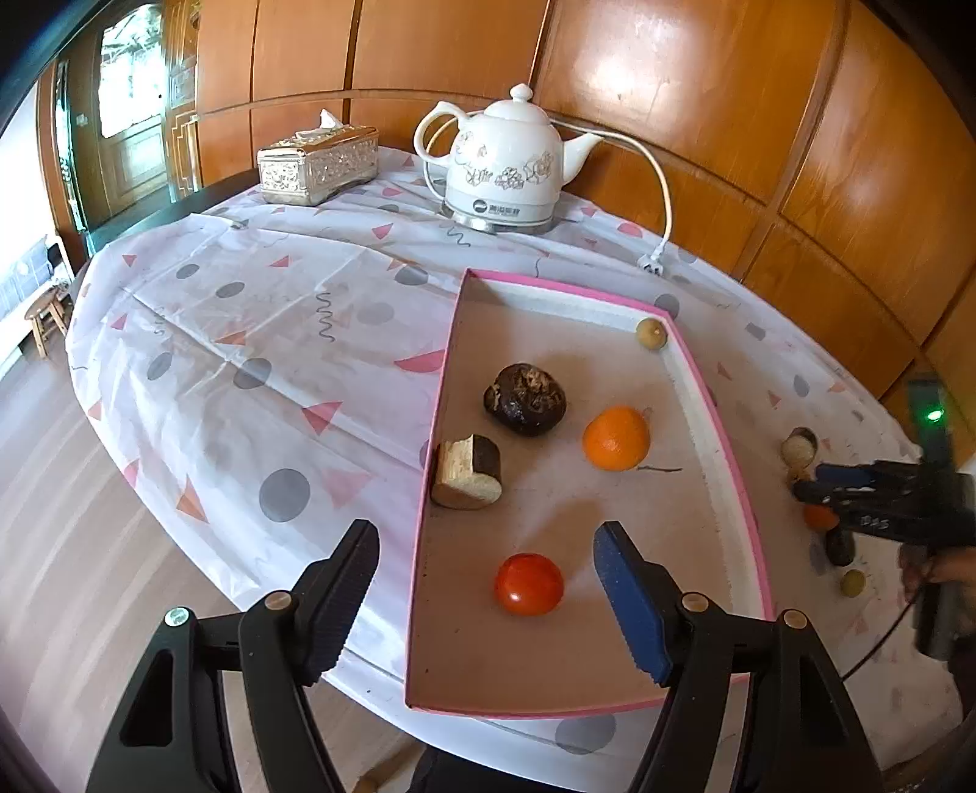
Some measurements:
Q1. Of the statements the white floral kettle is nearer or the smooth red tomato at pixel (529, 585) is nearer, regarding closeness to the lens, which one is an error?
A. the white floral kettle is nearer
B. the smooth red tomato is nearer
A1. A. the white floral kettle is nearer

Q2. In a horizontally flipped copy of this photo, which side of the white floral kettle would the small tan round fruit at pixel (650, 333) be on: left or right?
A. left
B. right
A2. A. left

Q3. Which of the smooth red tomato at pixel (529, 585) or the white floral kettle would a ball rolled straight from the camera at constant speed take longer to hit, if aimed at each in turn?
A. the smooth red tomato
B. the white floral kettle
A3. B. the white floral kettle

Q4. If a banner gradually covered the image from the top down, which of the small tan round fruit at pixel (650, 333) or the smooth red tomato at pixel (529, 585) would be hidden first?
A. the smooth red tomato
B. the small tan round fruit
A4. B. the small tan round fruit

